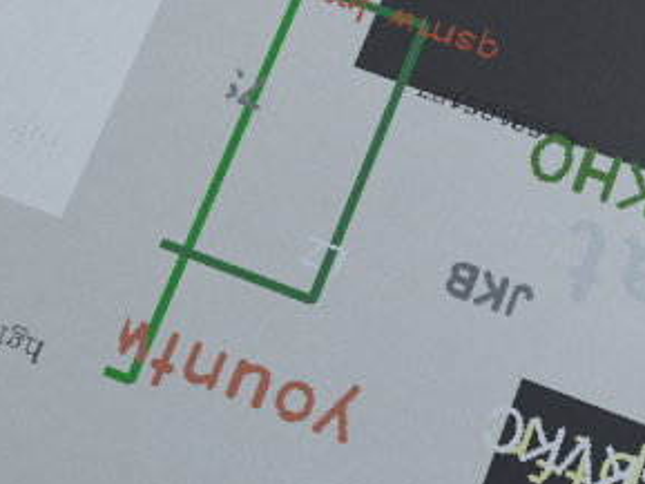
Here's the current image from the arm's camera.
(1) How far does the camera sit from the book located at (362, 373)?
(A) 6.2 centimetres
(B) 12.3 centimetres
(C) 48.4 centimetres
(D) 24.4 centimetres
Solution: (B)
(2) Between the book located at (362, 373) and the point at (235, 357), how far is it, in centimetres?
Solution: 1.6 centimetres
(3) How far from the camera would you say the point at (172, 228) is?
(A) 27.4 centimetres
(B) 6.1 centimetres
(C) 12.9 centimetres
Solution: (C)
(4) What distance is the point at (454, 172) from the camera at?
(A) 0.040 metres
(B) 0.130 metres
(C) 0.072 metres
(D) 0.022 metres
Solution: (B)
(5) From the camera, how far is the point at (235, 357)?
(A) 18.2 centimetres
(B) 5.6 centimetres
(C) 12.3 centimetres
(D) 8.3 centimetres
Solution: (C)
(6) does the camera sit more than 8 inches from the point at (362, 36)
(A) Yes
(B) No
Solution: (B)
